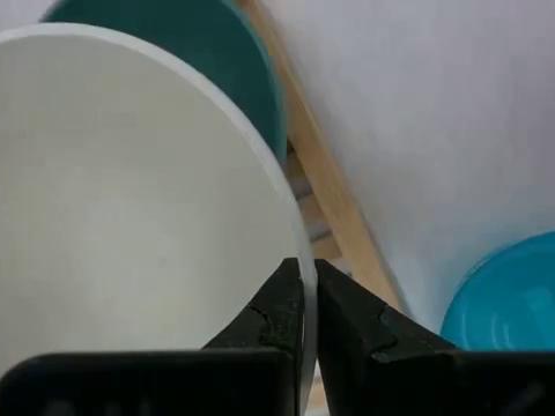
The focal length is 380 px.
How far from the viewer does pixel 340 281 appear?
0.289ft

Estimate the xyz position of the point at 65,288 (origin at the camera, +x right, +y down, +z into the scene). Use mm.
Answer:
(-80, 30, 138)

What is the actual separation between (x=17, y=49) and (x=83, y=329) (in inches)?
3.80

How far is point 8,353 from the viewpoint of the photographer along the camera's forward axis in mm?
131

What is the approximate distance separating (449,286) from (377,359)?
18.1 centimetres

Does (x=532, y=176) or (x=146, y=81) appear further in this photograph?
(x=532, y=176)

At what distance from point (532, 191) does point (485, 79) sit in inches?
2.58

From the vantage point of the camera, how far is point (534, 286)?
195 mm

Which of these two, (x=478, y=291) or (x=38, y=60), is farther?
(x=478, y=291)

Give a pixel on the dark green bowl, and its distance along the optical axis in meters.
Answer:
(211, 35), 0.187 meters

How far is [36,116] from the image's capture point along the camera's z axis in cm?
11.7

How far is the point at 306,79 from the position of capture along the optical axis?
0.23 metres

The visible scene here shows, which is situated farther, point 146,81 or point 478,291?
point 478,291

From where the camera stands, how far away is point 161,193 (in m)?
0.13

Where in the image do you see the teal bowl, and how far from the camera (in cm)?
[547,306], 19.5 cm

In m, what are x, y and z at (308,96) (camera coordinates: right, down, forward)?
(0.019, -0.070, 0.234)

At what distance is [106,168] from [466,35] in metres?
0.20

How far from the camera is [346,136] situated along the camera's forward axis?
22.8 centimetres

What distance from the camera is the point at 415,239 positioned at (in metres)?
0.22
